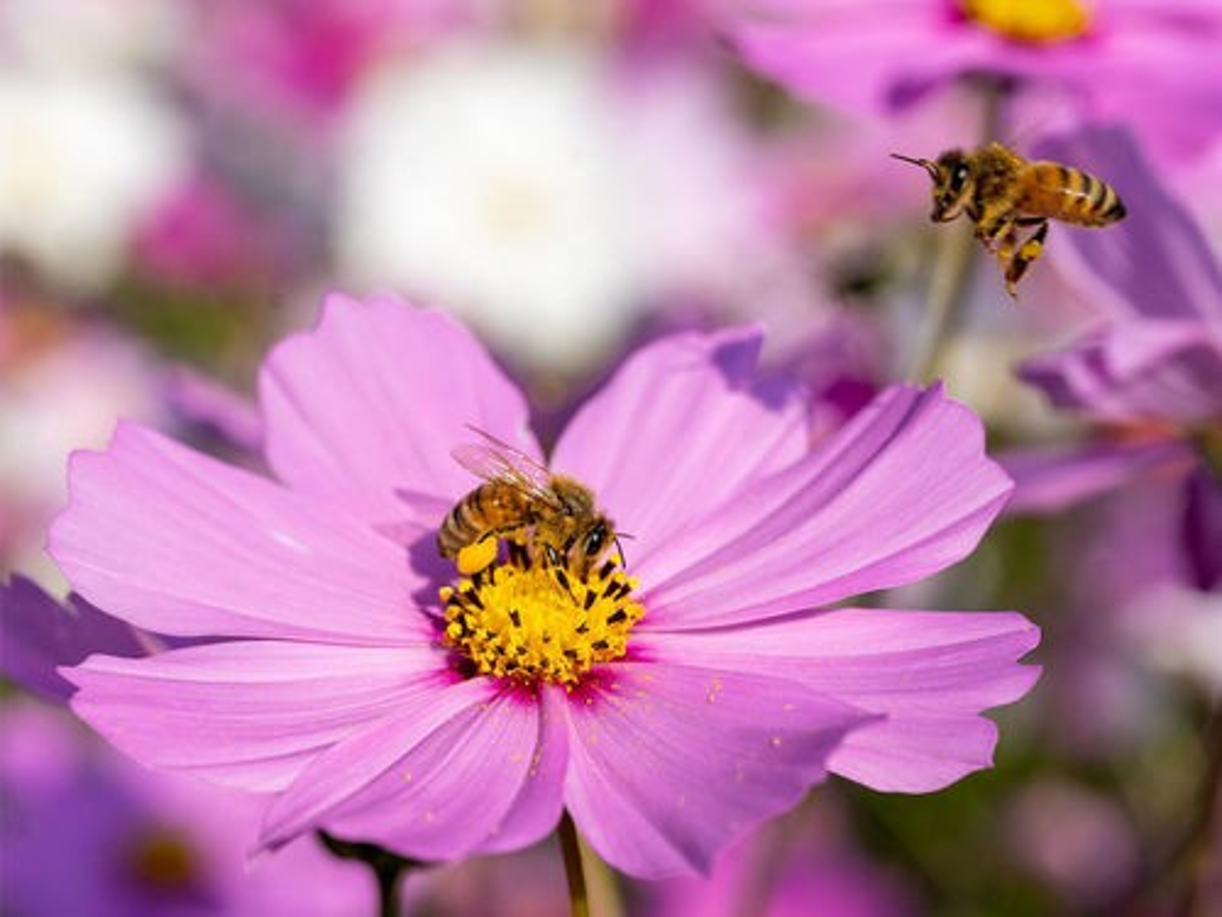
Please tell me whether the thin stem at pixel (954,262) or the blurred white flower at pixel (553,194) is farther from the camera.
blurred white flower
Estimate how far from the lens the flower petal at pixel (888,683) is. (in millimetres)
232
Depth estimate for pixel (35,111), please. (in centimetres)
58.5
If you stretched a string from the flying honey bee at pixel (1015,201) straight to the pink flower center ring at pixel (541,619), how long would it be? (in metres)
0.051
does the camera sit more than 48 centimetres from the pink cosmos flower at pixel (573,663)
No.
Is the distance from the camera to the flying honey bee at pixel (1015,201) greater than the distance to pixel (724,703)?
Yes.
